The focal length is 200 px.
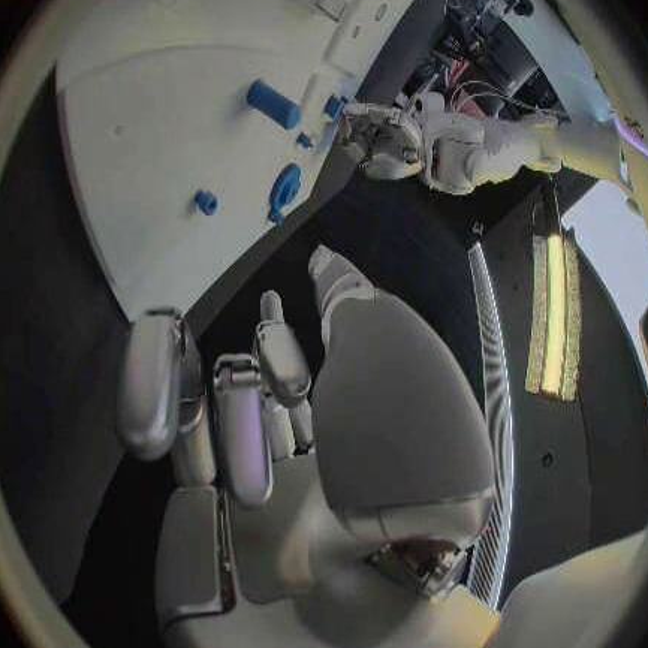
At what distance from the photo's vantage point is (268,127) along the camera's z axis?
0.156m

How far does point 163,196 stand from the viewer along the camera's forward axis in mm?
101

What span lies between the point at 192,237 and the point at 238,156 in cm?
7.1

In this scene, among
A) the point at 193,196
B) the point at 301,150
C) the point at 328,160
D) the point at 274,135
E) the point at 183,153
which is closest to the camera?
the point at 183,153

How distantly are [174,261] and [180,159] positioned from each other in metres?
0.076

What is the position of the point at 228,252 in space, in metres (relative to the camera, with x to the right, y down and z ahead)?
(-0.126, -0.077, 0.243)

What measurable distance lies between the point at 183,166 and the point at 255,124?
0.243 feet

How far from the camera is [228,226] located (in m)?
0.205

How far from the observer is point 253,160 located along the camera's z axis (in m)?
0.172

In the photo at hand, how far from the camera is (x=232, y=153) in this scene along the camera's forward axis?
0.138m

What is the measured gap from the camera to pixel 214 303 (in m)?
0.304

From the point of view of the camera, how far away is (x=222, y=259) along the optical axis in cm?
23.7

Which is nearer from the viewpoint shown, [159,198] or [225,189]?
[159,198]

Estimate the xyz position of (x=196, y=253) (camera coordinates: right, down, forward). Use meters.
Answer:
(-0.128, -0.058, 0.176)

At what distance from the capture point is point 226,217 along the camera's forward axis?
0.191m

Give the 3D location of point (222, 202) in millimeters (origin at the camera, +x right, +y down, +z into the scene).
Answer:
(-97, -94, 167)

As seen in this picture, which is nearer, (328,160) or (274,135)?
(274,135)

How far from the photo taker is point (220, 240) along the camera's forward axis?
0.207 meters

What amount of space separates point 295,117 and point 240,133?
0.189 ft

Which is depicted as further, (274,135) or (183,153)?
(274,135)

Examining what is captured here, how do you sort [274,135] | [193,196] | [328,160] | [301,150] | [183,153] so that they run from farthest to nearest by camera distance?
[328,160] > [301,150] > [274,135] > [193,196] > [183,153]

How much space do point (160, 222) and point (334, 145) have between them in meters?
0.369

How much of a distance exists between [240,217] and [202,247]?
59 millimetres
